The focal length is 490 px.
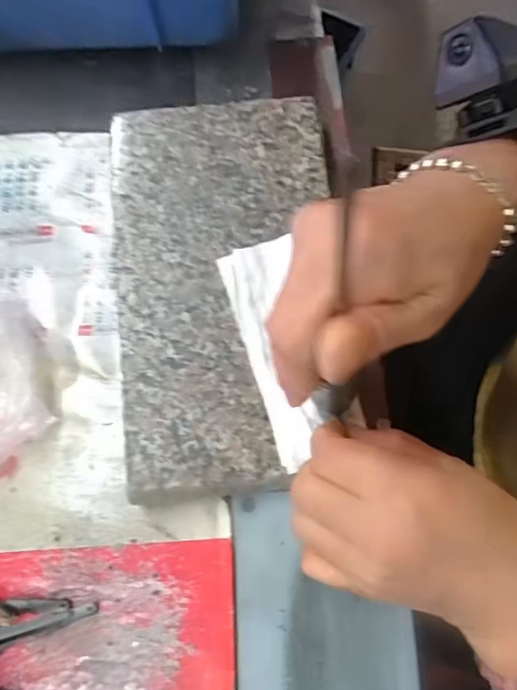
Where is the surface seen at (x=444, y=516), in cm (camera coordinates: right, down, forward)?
(7.5, 6.9, 18.8)

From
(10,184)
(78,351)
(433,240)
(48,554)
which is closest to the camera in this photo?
(433,240)

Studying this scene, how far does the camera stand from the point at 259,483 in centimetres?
26.0

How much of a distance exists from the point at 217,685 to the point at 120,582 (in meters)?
0.075

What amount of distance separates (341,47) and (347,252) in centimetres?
125.8

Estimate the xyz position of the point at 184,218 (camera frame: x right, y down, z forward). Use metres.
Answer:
(-0.044, -0.075, 0.314)

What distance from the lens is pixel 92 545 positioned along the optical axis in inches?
10.79

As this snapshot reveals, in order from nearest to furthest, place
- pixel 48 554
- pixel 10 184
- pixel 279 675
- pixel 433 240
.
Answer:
pixel 433 240 → pixel 279 675 → pixel 48 554 → pixel 10 184

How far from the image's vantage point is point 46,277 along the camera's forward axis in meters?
0.333

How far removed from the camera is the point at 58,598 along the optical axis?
26.6cm

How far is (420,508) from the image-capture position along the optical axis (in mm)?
188

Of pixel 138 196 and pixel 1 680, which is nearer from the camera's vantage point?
pixel 1 680

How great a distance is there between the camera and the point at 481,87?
0.219m

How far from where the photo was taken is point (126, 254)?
30.9cm

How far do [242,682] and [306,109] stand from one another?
34.2 centimetres

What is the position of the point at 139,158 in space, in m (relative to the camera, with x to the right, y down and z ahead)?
(-0.073, -0.115, 0.329)

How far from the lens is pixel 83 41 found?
376mm

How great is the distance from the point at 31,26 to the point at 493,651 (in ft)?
1.514

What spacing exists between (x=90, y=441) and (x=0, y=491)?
0.056 m

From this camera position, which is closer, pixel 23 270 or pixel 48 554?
pixel 48 554

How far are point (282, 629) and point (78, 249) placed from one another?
262mm

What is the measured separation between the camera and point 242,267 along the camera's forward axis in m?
0.291

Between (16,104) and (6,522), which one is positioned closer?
(6,522)
